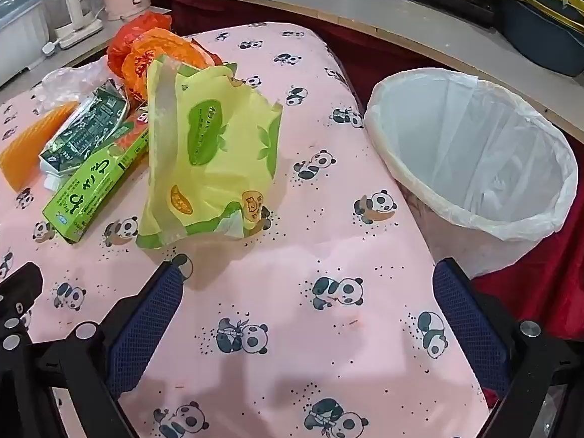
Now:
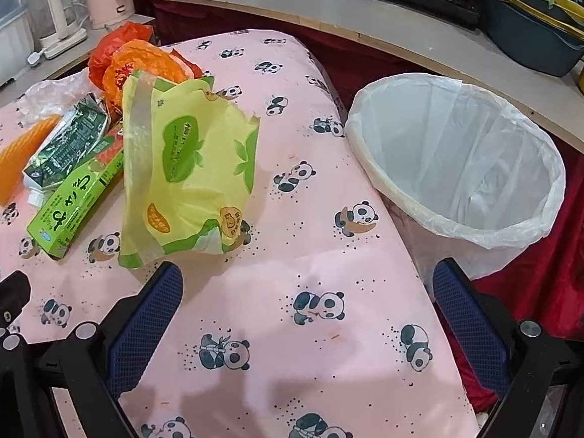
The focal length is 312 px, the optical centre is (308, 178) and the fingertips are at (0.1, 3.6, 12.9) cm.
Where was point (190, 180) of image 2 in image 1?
[213, 164]
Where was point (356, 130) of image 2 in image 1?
[376, 121]
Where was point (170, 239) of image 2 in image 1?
[193, 220]
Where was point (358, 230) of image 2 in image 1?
[377, 218]
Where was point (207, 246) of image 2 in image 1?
[229, 229]
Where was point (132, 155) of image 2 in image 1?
[158, 136]
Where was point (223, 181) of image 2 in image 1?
[246, 165]
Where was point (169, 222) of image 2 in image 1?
[192, 204]
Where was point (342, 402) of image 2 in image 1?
[360, 388]
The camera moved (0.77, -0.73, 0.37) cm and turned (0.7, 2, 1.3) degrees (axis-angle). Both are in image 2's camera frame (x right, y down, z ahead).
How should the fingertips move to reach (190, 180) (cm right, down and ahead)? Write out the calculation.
In image 1: (213, 164)
Lens distortion: too large to triangulate
Depth by eye ≈ 19.6 cm
Right of the camera ≈ -7.8 cm
Down from the camera ≈ 0.2 cm
From the fingertips = (right, down, depth) − fingertips = (-7.8, 0.2, 19.6) − (0.1, 3.6, 12.9) = (-7.9, -3.4, 6.7) cm
Is that point where the fingertips would close? no
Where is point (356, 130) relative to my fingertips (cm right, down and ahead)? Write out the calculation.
In image 1: (376, 121)
Lens distortion: small
Corrected for the turn = (376, 121) rotated by (-0.7, -2, -1.3) degrees = (363, 124)
Parallax in x = 363 − 356 = 7 px, too small to triangulate
Depth by eye ≈ 29.8 cm
Right of the camera ≈ 4.7 cm
Down from the camera ≈ -4.7 cm
From the fingertips = (right, down, depth) − fingertips = (4.7, -4.7, 29.8) − (0.1, 3.6, 12.9) = (4.6, -8.3, 16.9) cm
Is that point where the fingertips would close? no
